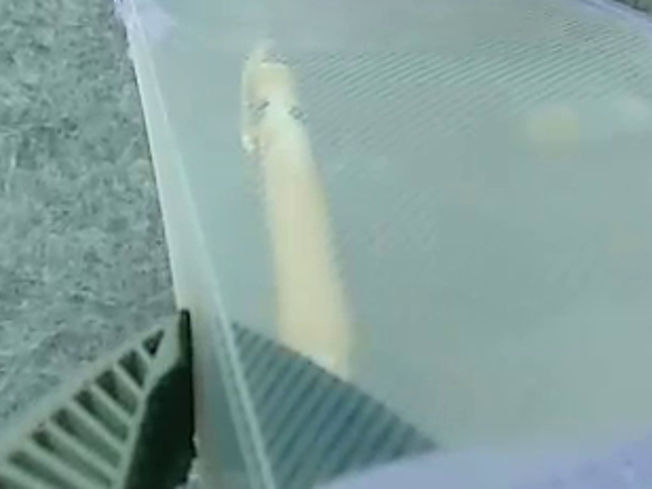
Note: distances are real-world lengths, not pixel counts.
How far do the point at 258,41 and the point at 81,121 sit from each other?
0.073 meters

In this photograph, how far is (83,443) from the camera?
8.2 cm

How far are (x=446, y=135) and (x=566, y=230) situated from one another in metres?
0.030

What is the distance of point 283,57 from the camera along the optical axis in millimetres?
189

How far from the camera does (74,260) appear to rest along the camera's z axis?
0.255 metres

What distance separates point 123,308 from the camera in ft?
0.852

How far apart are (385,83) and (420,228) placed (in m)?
0.032

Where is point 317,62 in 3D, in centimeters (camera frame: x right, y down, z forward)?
(-0.2, -3.7, 18.9)

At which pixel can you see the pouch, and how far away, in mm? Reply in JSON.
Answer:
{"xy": [549, 230], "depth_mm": 188}

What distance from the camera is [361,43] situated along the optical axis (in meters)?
0.195

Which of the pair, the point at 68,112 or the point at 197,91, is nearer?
the point at 197,91

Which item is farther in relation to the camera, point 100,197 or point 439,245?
point 100,197

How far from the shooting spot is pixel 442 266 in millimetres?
179

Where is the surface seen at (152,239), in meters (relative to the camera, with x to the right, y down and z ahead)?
(-0.047, -0.001, 0.259)

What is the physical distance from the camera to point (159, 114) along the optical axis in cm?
23.3

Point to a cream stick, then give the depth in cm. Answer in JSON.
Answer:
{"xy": [298, 209], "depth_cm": 17.9}

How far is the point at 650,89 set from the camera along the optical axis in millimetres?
209

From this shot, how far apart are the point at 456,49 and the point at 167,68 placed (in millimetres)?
74
